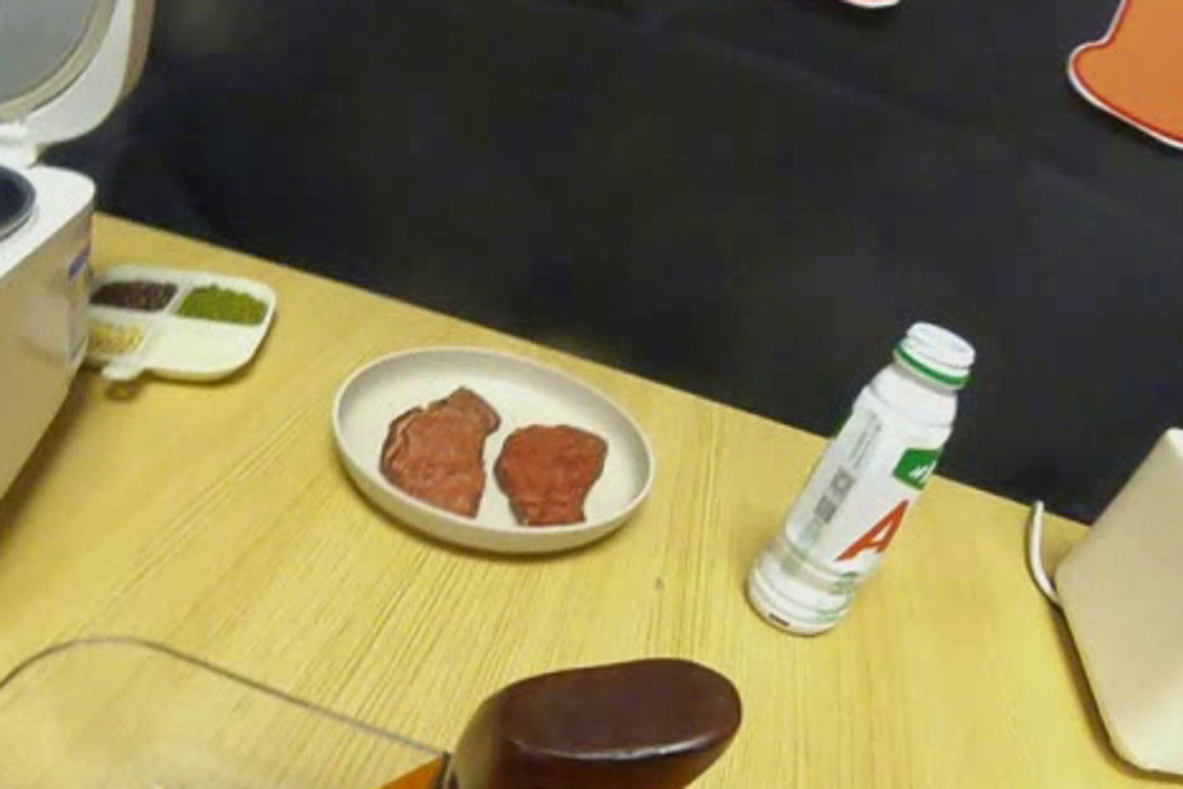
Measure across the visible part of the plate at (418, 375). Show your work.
True span ≈ 19.9 cm
Edge pixels: (334, 416), (647, 486)
Span in the image = sqrt((647 - 334)^2 + (486 - 416)^2) = 321 px
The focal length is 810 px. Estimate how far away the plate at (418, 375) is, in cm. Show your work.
Depth = focal length * true span / span in the image = 810 * 19.9 / 321 = 50.2 cm
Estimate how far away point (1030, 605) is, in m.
0.469
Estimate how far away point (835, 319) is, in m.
0.660
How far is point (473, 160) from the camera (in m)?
0.686
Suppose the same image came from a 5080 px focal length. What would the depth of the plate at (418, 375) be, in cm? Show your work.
Depth = focal length * true span / span in the image = 5080 * 19.9 / 321 = 314.9 cm
